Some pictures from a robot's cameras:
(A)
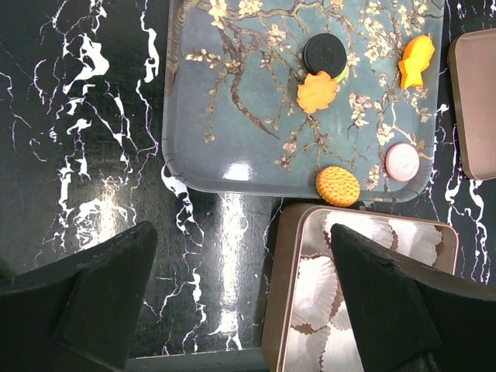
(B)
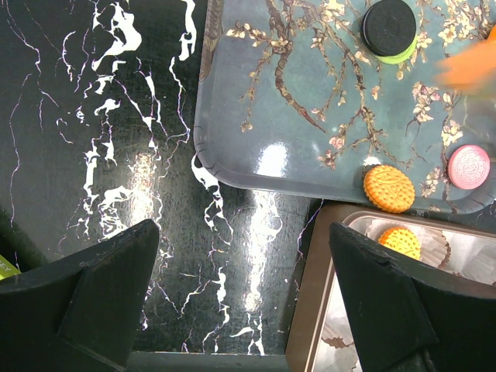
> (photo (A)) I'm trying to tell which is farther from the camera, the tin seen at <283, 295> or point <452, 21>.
point <452, 21>
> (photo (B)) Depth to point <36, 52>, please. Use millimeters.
approximately 245 millimeters
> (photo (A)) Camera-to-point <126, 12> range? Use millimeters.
approximately 285 millimeters
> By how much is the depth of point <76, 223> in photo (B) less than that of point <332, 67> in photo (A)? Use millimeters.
41 millimeters
